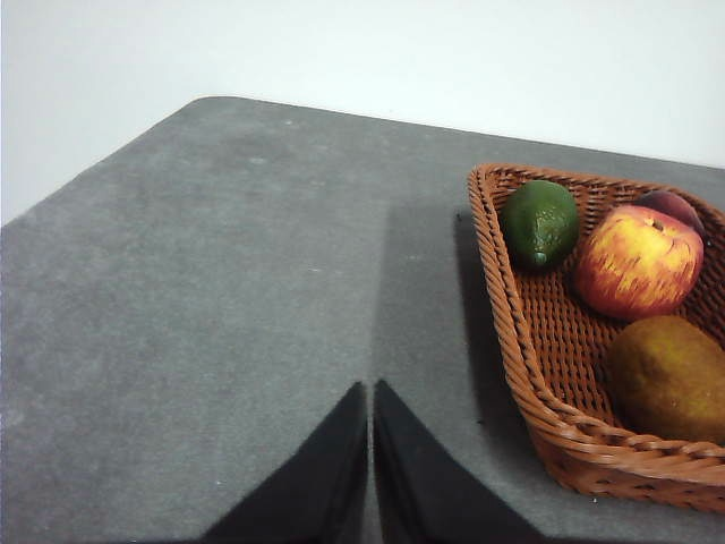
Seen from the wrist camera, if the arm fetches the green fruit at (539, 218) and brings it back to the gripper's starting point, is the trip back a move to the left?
yes

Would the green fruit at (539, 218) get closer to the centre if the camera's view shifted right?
yes

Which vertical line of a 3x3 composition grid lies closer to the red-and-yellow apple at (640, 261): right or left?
right

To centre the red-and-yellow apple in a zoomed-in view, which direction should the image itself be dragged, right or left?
left

